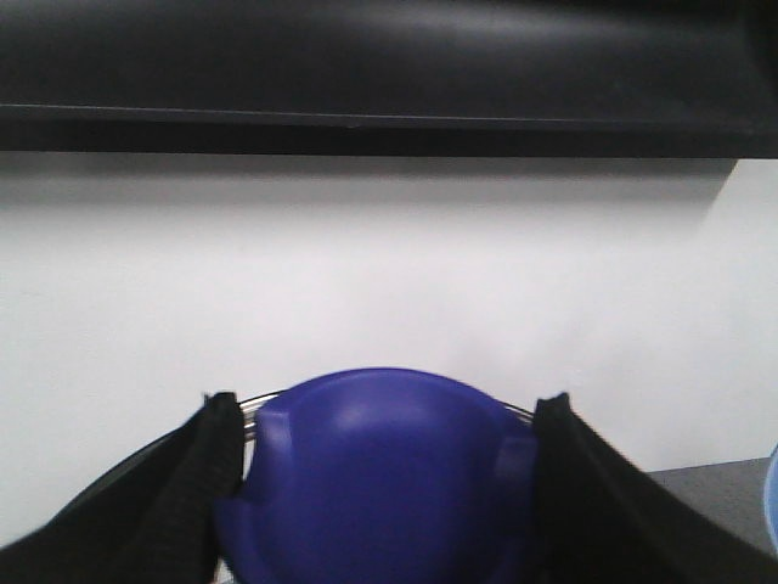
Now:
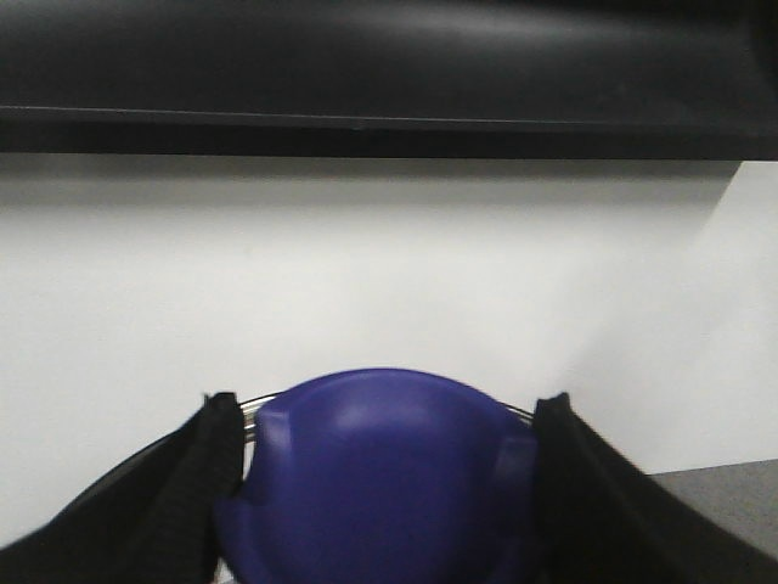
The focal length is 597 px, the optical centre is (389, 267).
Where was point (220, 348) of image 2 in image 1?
[217, 347]
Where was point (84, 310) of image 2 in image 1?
[80, 309]
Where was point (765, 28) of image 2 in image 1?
[762, 26]
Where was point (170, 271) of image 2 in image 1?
[166, 270]
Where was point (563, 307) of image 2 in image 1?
[560, 305]
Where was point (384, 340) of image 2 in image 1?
[381, 338]
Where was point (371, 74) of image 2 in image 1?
[367, 73]
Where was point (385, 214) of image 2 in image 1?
[382, 213]
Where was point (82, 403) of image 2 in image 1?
[78, 402]
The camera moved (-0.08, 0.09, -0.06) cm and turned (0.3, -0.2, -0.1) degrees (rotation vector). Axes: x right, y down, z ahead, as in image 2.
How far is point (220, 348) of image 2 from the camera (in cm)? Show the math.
Same point in image 1: (217, 347)
Lens distortion: small
Without the rotation = (217, 347) rotated by (-0.3, 0.2, 0.1) degrees = (219, 350)
Disparity in y = 350 - 348 = 2 px, too small to triangulate
Depth by eye ≈ 41.3 cm
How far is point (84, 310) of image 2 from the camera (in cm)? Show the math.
Same point in image 1: (80, 309)
Lens distortion: small
Without the rotation = (80, 309) rotated by (-0.3, 0.2, 0.1) degrees = (82, 312)
Disparity in x = 82 - 84 = -2 px, too small to triangulate
Depth by eye ≈ 38.2 cm
